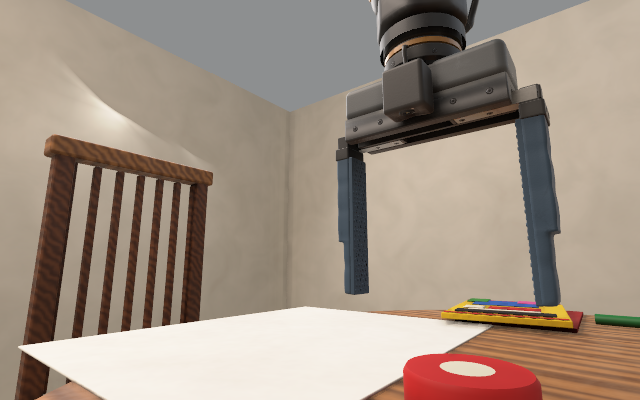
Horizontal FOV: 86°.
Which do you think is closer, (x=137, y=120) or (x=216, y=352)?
(x=216, y=352)

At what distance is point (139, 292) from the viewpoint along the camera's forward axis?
2396 millimetres

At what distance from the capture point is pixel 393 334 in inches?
27.98

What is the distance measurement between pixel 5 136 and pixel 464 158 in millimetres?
2926

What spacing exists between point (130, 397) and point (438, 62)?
1.457 ft

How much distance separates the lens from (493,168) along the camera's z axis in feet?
8.046

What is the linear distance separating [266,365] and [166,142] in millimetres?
2552

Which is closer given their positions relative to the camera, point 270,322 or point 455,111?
point 455,111

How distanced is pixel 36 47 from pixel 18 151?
0.661m

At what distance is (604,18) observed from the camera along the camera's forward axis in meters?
2.174

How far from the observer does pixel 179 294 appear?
8.596 feet

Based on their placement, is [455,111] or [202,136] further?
[202,136]

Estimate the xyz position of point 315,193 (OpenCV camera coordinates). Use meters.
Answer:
(-0.045, -0.065, 3.460)

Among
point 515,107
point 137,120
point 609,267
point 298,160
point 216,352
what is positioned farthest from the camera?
point 298,160

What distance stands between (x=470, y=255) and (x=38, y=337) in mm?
2399

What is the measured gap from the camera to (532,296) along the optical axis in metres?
2.195

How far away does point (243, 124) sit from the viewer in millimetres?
3316

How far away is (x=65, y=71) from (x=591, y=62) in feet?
10.976

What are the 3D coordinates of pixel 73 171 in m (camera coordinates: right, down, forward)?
(-0.871, -0.101, 1.217)

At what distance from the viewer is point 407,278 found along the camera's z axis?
2.730m

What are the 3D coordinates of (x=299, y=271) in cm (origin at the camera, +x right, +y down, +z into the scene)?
(-20.5, 71.4, 344.1)

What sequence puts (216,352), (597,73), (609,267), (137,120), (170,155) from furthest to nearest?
(170,155)
(137,120)
(597,73)
(609,267)
(216,352)

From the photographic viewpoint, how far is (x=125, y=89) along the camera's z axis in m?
2.480
